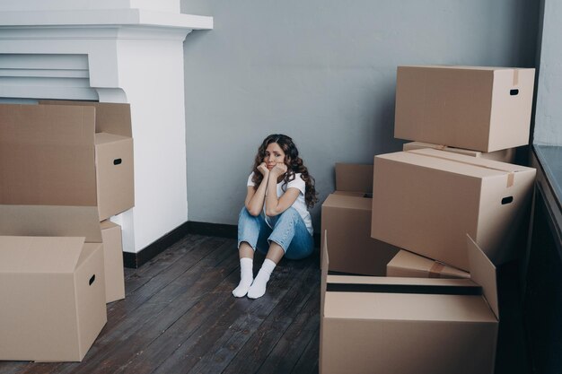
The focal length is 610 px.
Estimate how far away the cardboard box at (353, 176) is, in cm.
310.9
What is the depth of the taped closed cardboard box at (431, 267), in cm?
212.1
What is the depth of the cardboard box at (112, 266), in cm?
255.5
